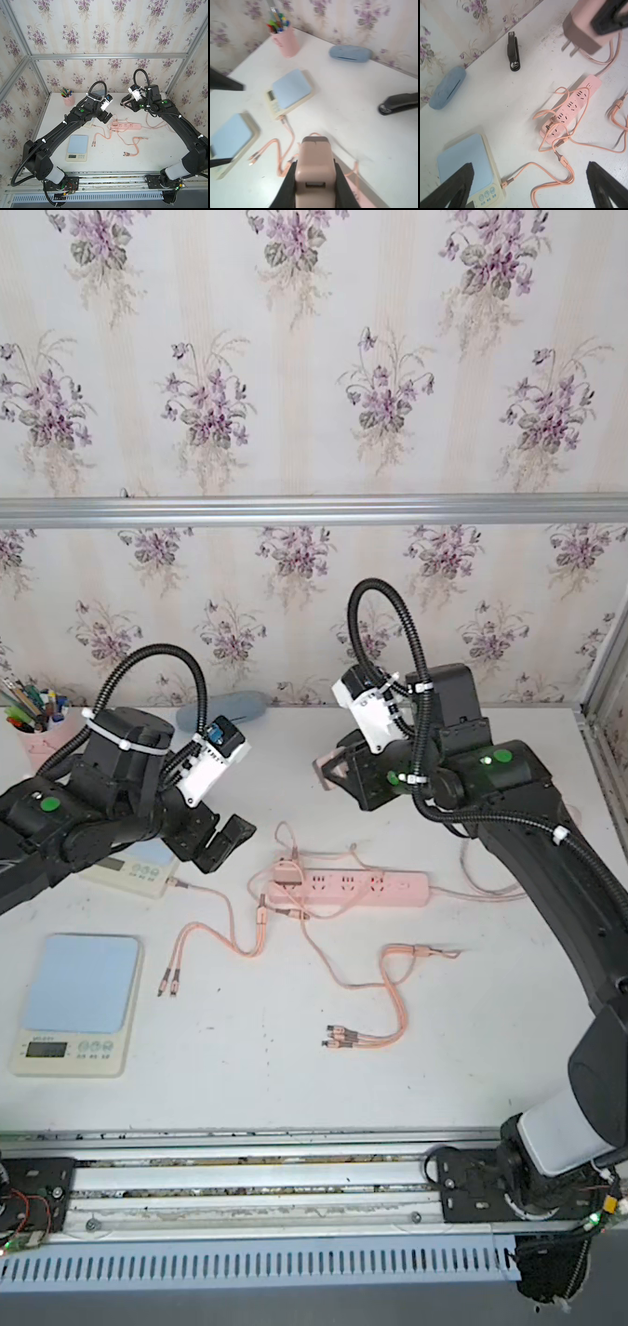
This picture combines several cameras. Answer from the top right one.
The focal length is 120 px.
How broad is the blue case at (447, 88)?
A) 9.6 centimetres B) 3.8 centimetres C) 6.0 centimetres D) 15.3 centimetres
C
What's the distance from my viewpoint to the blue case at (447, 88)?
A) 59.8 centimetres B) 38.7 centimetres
B
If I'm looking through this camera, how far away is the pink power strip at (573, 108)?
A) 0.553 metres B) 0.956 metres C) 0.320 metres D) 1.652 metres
C
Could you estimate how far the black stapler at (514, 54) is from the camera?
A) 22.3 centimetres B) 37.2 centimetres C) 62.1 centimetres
B
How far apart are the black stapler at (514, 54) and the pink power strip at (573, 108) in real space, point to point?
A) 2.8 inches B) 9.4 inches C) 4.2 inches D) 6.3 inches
B
